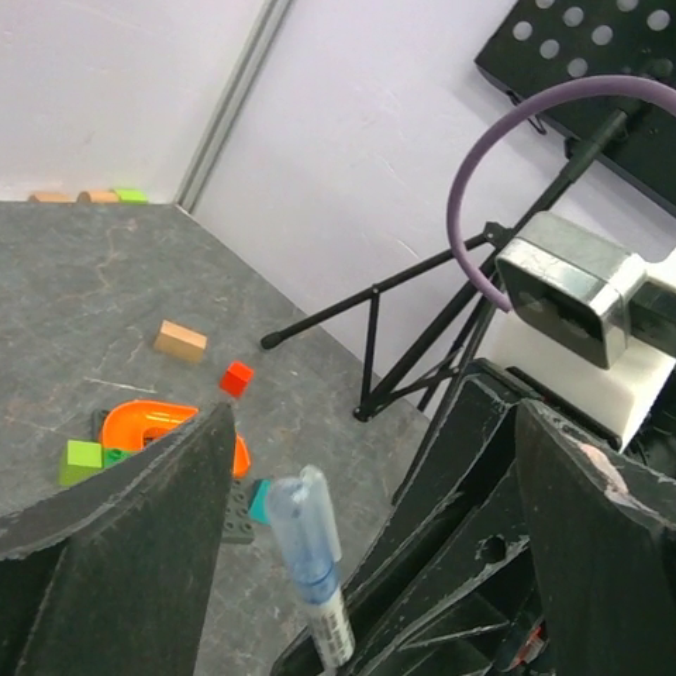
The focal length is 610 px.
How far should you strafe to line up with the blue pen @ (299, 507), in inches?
Left by 0.6 inches
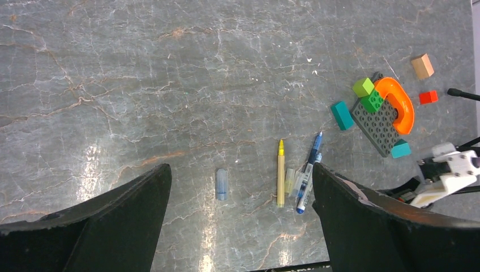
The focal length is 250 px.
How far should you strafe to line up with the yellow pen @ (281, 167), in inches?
Right by 2.4 inches
